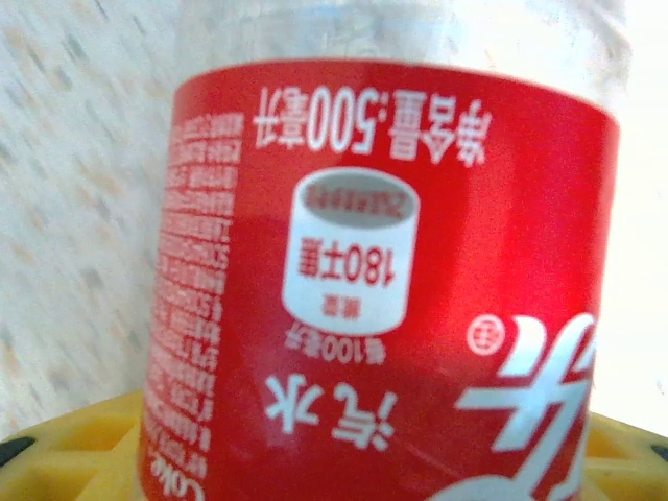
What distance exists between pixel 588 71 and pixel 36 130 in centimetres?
13.7

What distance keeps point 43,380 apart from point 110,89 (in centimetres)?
6.5

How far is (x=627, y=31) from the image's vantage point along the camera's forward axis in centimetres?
11.1

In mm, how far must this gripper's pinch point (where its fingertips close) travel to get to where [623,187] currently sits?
97

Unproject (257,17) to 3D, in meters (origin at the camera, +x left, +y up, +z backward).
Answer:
(0.018, 0.054, -0.093)

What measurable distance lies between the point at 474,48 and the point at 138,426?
4.43 inches

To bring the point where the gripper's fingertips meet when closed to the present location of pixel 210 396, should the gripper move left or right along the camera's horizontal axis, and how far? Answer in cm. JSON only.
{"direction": "left", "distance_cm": 1.7}

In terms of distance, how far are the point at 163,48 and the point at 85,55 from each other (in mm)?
16

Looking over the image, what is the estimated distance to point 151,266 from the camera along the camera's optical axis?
0.090 m

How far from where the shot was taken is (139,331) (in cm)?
9.0

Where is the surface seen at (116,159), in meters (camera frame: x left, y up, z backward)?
(0.048, 0.020, -0.088)

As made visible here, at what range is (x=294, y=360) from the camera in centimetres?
4.8

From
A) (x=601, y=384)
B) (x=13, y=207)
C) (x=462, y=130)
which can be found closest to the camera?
(x=462, y=130)

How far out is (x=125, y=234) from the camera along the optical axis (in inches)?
3.51

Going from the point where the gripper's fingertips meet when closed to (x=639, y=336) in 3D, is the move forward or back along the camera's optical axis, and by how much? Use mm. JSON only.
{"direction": "forward", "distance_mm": 21}

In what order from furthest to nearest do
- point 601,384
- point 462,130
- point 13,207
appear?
point 601,384 > point 13,207 > point 462,130

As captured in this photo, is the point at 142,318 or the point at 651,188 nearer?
the point at 142,318

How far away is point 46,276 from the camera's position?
0.284 feet

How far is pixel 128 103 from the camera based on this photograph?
8.9 centimetres

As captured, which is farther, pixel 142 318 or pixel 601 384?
pixel 601 384

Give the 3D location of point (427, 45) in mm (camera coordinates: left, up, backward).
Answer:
(-23, 51, -101)

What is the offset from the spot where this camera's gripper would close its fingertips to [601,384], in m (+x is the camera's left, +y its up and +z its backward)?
(-0.074, -0.003, -0.019)

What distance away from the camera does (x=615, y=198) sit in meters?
0.112

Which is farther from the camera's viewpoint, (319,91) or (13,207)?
(13,207)

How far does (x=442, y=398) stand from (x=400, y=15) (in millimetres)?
91

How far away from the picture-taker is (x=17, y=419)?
8.6cm

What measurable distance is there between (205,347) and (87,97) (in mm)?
68
